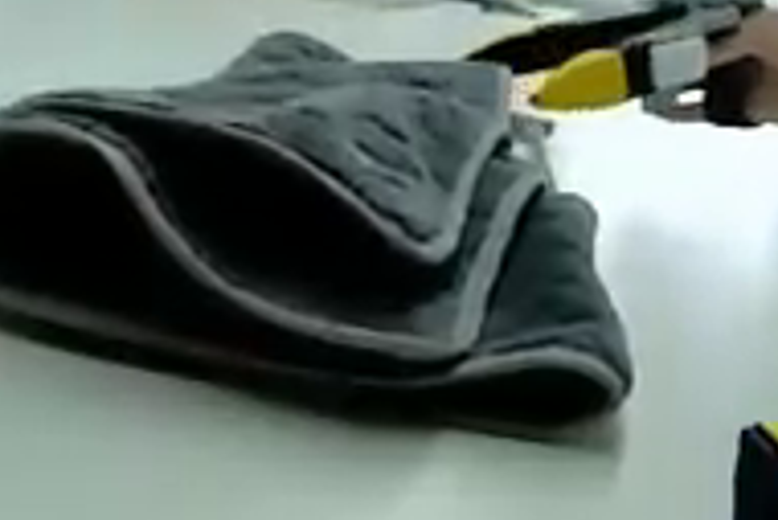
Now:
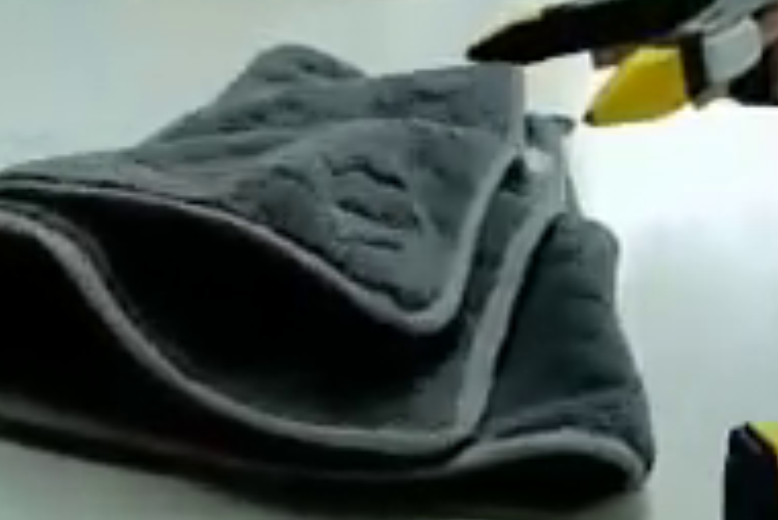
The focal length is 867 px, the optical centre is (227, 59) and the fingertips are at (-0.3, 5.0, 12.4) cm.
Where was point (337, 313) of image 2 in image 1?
[357, 233]
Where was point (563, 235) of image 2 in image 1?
[545, 200]
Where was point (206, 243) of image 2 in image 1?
[244, 162]
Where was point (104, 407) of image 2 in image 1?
[139, 310]
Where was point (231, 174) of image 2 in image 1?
[259, 110]
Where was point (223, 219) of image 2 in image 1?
[259, 141]
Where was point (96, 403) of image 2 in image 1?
[132, 306]
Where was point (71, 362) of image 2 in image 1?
[112, 267]
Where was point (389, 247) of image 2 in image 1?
[399, 185]
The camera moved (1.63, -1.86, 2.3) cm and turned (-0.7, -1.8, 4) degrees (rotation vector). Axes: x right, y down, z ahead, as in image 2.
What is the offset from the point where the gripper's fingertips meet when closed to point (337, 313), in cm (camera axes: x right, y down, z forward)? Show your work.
Match in image 1: (357, 233)
Lens distortion: small
With the camera's turn undone = (357, 233) rotated by (0.7, 1.8, -4) degrees = (396, 212)
Shift in y = 212 - 313 = -101 px
Pixels from centre = 212 - 59 = 153 px
Depth = (focal length * move down - pixels from centre * move ahead) / shift = (867 * (-1.86) - 153 * 2.3) / (-101) = (-1612.62 - 351.9) / (-101) = -1964.52 / (-101) = 19.5 cm
Right of the camera: about 2.6 cm
Down from the camera: about 5.9 cm
From the fingertips = (right, down, depth) - fingertips = (2.6, 5.9, 19.5) - (-0.3, 5.0, 12.4) = (2.9, 0.9, 7.1) cm
Between the fingers? no
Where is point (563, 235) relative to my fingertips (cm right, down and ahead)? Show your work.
Match in image 1: (545, 200)
Lens distortion: too large to triangulate
Depth: about 25.7 cm
Right of the camera: about 10.7 cm
Down from the camera: about 5.6 cm
From the fingertips = (right, down, depth) - fingertips = (10.7, 5.6, 25.7) - (-0.3, 5.0, 12.4) = (11.0, 0.6, 13.3) cm
Between the fingers? no
